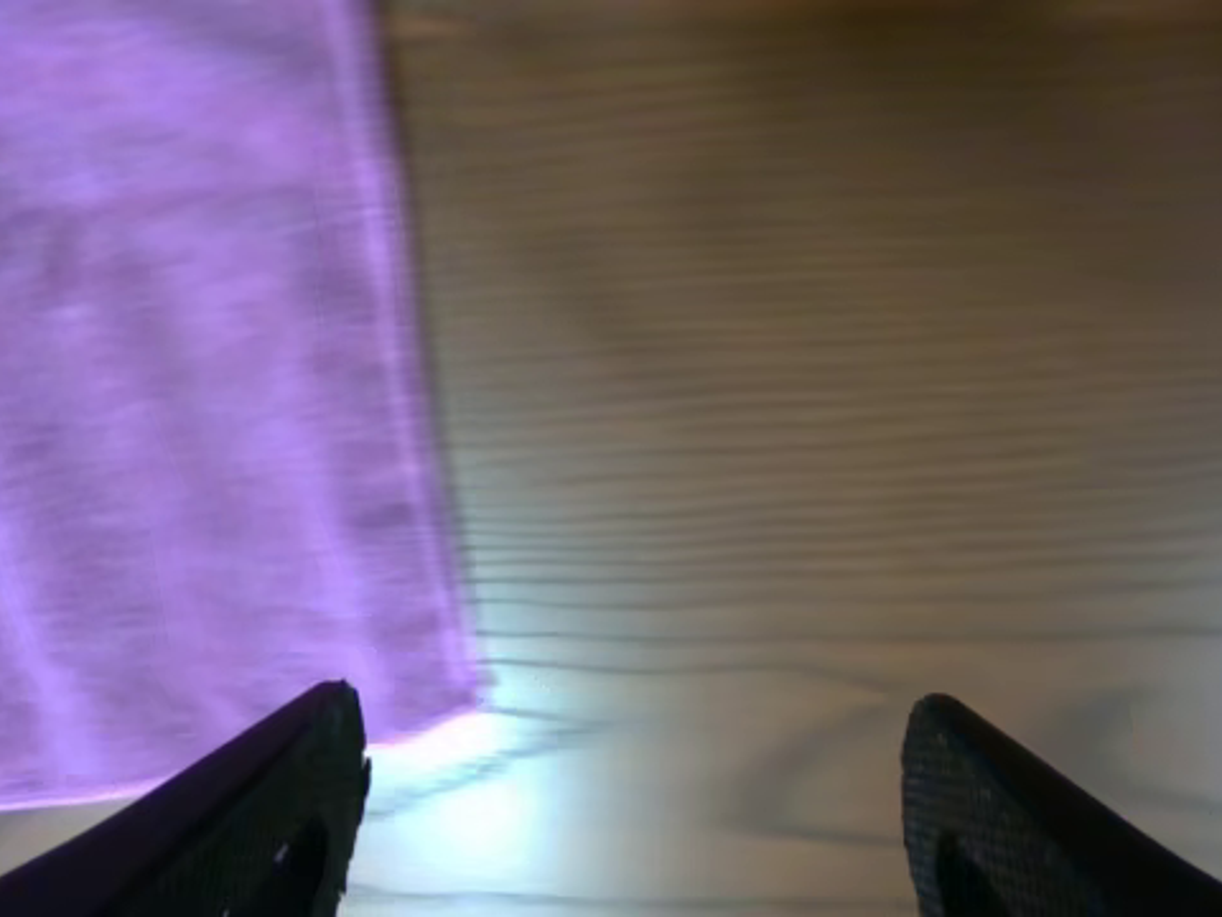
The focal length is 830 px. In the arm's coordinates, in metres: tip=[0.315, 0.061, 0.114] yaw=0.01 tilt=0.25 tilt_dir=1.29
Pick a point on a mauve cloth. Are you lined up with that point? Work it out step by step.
Mauve cloth: pixel (138, 548)
Spot straight below the gripper: (600, 496)
Error right in the image ≈ -0.121 m
Error up in the image ≈ -0.013 m
Image right, in the arm's axes = (cos(yaw), sin(yaw)) = (cos(0.01), sin(0.01)) = (1.000, 0.010)
Image up, in the arm's axes = (-sin(yaw), cos(yaw)) = (-0.010, 1.000)
Move = error right · image right + error up · image up = -0.121 · (1.000, 0.010) + (-0.013) · (-0.010, 1.000) = (-0.121, -0.014) m
New position = tip + move = (0.315, 0.061) + (-0.121, -0.014) = (0.194, 0.047) m
Distance to move = √((-0.121)² + (-0.014)²) = 0.122 m
Lined up (within 0.02 m)? 0.122 ≥ 0.02, so no
